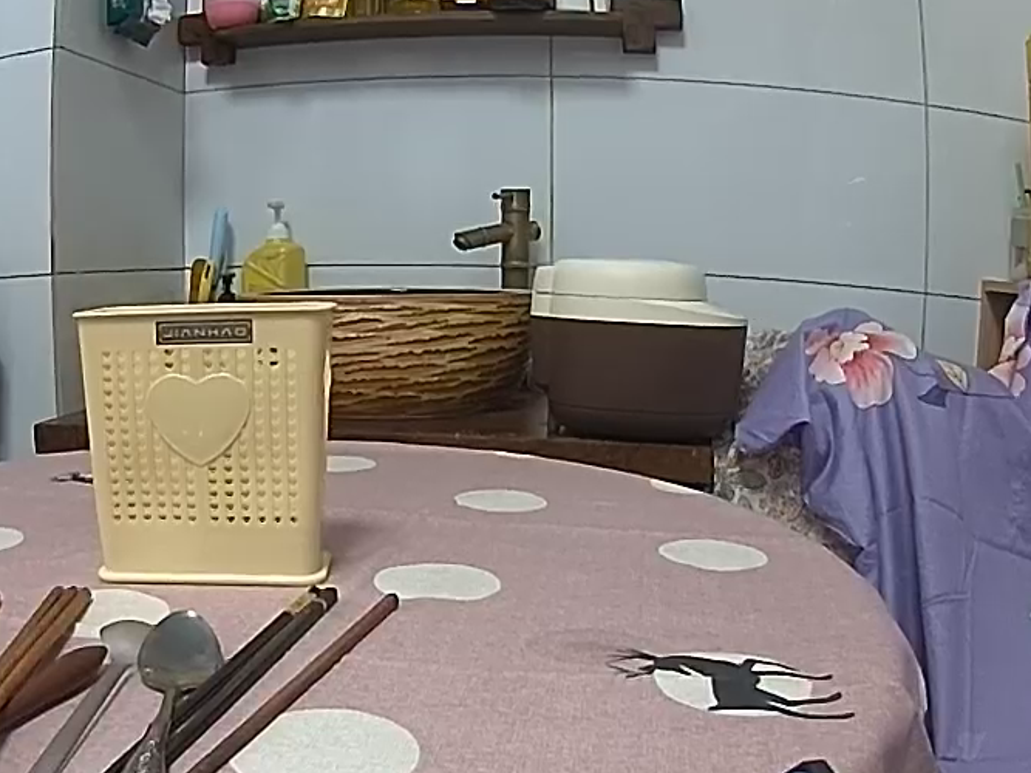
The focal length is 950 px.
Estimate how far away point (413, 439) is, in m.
1.027
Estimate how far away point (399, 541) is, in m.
0.624
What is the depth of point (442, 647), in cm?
45.3
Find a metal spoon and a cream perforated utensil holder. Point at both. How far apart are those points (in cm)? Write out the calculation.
Metal spoon: at (180, 659), depth ≈ 41.1 cm
Cream perforated utensil holder: at (206, 401), depth ≈ 51.0 cm
Offset in the image plane ≈ 12.4 cm
Depth offset = 51.0 - 41.1 = 9.9 cm
Total distance = sqrt(offset in the image plane^2 + depth offset^2) = sqrt(12.4^2 + 9.9^2) = 15.9 cm
